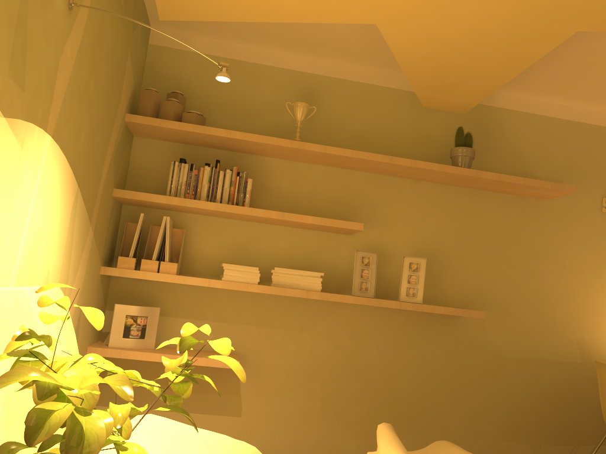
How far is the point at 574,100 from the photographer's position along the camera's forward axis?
341cm

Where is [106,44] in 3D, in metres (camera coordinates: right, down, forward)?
(-0.81, -0.75, 2.17)

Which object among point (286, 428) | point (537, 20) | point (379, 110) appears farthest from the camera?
point (379, 110)

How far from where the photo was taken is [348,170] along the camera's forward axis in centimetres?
321

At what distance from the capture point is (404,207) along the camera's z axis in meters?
3.24

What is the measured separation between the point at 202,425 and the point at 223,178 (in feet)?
4.53

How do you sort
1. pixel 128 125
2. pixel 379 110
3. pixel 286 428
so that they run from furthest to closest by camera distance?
pixel 379 110 → pixel 286 428 → pixel 128 125

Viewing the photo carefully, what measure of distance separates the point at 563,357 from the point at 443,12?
2341 mm

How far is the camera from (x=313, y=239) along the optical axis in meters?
3.13

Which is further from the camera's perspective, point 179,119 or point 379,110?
point 379,110

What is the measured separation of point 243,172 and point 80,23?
122 centimetres

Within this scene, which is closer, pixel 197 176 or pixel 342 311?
pixel 197 176

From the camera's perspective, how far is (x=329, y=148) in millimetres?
2890

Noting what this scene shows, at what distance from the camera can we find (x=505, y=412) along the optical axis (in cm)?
322

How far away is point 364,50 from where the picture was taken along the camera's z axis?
3.07 metres

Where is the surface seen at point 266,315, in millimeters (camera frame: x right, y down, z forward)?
(-214, 516, 3041)

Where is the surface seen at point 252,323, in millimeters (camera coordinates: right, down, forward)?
(-288, 558, 3026)

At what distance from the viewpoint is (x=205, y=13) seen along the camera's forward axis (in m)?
2.36

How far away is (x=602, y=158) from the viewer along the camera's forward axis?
3.51m

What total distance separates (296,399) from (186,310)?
2.68ft

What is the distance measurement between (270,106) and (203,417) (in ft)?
6.04

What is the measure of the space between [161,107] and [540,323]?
2.63 meters

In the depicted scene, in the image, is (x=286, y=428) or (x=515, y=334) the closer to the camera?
(x=286, y=428)
